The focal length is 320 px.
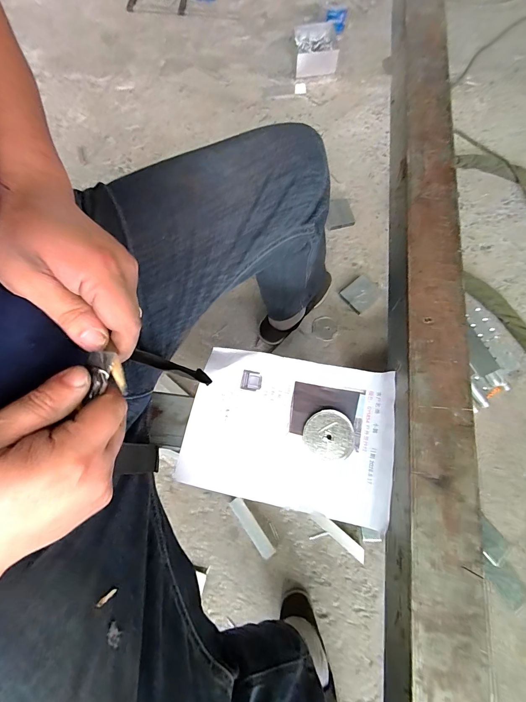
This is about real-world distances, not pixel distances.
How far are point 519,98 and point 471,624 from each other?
1715mm

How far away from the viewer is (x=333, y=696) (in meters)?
0.584

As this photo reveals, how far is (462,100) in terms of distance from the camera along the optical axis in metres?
1.204

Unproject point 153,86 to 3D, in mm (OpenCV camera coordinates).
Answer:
(-398, -964, 1165)

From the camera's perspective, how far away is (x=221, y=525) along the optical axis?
2.407 ft

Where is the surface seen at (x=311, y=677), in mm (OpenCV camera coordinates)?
(77, 517, 506)

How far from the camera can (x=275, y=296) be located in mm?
677

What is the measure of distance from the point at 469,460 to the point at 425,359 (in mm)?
127

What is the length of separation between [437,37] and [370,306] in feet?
1.870

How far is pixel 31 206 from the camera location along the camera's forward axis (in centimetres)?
19.2

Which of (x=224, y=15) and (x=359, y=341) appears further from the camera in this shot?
(x=224, y=15)

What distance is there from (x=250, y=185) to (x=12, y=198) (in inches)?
10.46

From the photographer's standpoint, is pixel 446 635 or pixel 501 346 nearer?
pixel 446 635

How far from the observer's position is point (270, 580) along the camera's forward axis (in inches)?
27.71

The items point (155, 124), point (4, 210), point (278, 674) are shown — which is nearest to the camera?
point (4, 210)

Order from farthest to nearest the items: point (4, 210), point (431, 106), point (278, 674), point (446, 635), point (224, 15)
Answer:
point (224, 15), point (431, 106), point (278, 674), point (446, 635), point (4, 210)

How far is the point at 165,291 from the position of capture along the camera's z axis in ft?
1.254

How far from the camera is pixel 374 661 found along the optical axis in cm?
66.1

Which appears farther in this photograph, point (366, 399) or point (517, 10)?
point (517, 10)

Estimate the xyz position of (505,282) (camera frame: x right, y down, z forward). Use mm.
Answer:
(716, -203, 945)

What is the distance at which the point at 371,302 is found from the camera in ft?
2.881

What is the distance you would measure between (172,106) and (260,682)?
5.102ft

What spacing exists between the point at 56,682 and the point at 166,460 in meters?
0.515
